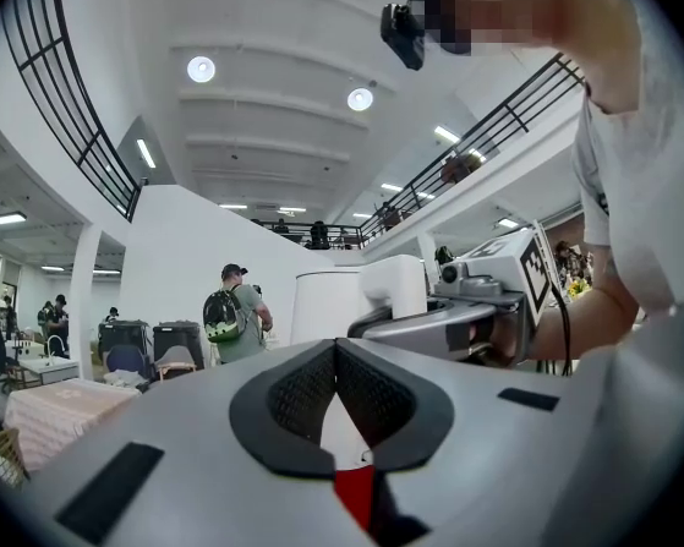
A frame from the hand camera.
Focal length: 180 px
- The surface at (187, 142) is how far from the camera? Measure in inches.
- 117.9 in
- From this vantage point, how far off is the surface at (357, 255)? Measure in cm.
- 557.2 cm
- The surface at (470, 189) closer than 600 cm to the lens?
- yep
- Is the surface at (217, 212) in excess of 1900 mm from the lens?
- yep
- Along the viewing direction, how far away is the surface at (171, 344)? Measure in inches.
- 64.9 in
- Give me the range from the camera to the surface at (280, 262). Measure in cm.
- 304.1 cm
